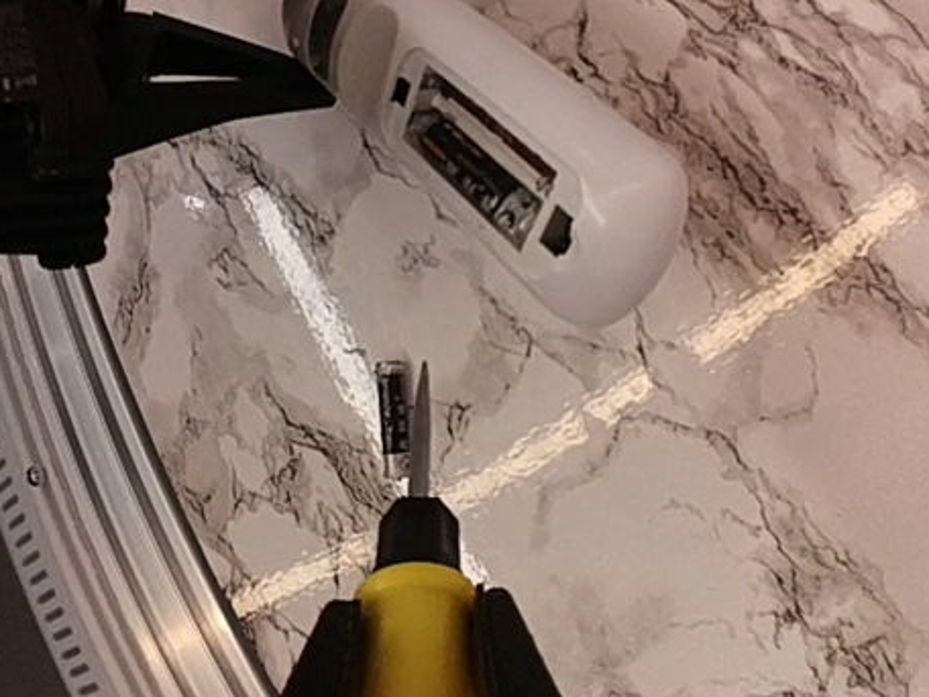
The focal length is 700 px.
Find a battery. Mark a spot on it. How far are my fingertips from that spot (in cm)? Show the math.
Where the fingertips would meet: at (412, 621), depth ≈ 9.4 cm
Battery: at (394, 376), depth ≈ 24.8 cm
Forward = object depth − fingertip depth = 24.8 − 9.4 = 15.4 cm
Right of the fingertips ≈ -0.3 cm
Down from the fingertips ≈ -1.3 cm
Distance = √(forward² + right² + down²) = √(15.4² + (-0.3)² + (-1.3)²) = 15.5 cm
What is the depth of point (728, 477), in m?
0.21
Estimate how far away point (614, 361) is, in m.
0.23
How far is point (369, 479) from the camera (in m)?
0.25
